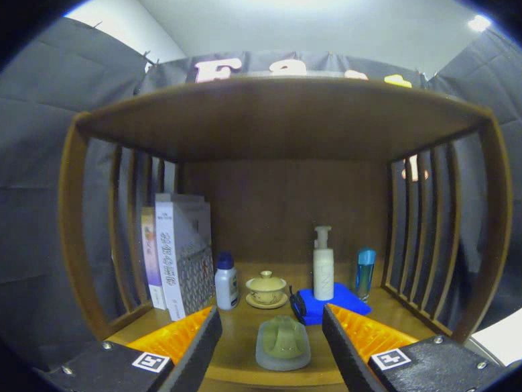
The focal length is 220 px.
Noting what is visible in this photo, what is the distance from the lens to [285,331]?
0.234 meters

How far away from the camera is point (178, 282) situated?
309 millimetres

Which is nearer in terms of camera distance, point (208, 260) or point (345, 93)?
point (345, 93)

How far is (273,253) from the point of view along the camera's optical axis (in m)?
0.498

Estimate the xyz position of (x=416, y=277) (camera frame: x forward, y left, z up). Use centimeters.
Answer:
(31.4, -29.5, -17.1)

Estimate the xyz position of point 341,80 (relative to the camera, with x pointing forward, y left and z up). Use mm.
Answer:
(174, -75, 130)

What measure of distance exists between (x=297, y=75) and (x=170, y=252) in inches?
12.54

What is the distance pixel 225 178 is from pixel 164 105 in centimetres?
31.6

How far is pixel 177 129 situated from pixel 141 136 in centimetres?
6.8

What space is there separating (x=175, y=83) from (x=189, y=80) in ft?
0.316

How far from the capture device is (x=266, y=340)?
0.237 metres

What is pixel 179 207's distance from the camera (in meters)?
0.334

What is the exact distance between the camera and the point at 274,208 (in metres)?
0.505

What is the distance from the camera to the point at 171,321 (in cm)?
31.5

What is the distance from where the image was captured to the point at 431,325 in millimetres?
217

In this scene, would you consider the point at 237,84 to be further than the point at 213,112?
No

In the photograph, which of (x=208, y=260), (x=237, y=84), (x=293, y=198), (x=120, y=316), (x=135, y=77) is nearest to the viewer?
(x=237, y=84)
